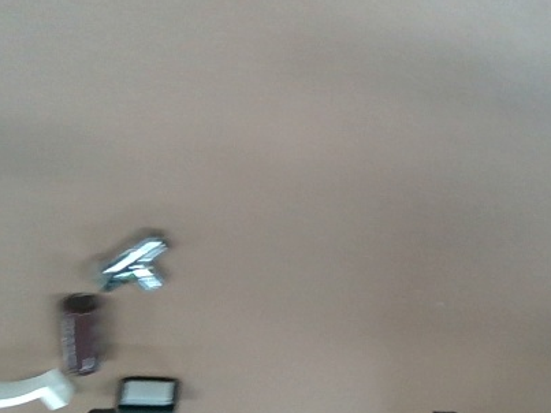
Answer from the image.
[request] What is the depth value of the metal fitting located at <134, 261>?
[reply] Somewhere near 40.5cm.
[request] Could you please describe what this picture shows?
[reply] It is a slightly blurry view of a plain brownish-beige surface with a few small objects grouped towards the lower left, including a shiny metallic piece, a dark cylinder, a curved white item and a black-edged rectangular item.
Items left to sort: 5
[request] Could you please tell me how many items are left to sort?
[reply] There are 5 items left to sort.
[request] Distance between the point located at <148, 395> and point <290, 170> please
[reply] Around 22.5cm.
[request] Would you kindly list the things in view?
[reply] Shiny metallic piece, dark cylinder, curved white item, black-and-grey rectangular item
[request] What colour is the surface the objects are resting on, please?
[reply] The surface is a brownish beige.
